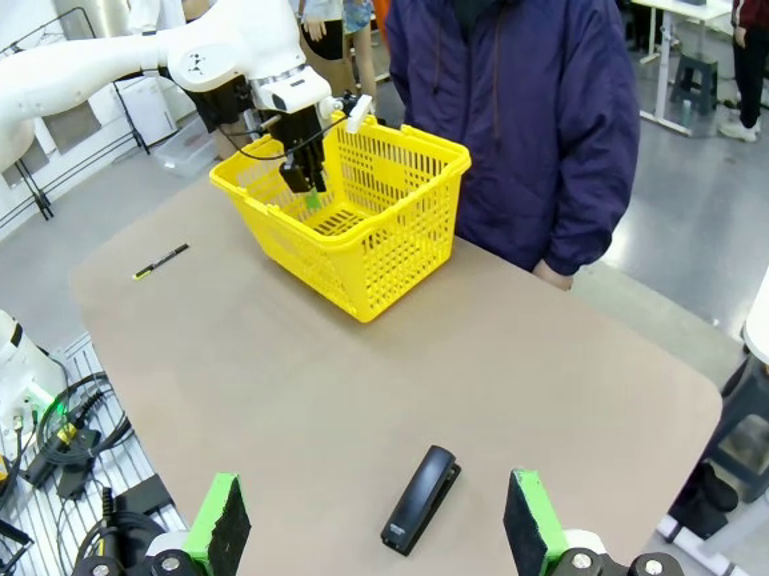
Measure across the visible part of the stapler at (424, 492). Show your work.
Real span ~ 11.7 cm
Edge pixels: (391, 549), (449, 453)
Span in the image = sqrt((449 - 391)**2 + (549 - 453)**2) = 112 px
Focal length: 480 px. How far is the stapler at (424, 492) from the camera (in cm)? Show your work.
Depth = focal length * real span / span in the image = 480 * 11.7 / 112 = 50.1 cm
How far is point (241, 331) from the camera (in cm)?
74.6
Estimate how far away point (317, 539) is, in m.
0.507
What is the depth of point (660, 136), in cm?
254.3
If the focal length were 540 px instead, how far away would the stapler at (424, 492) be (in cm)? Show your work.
Depth = focal length * real span / span in the image = 540 * 11.7 / 112 = 56.4 cm
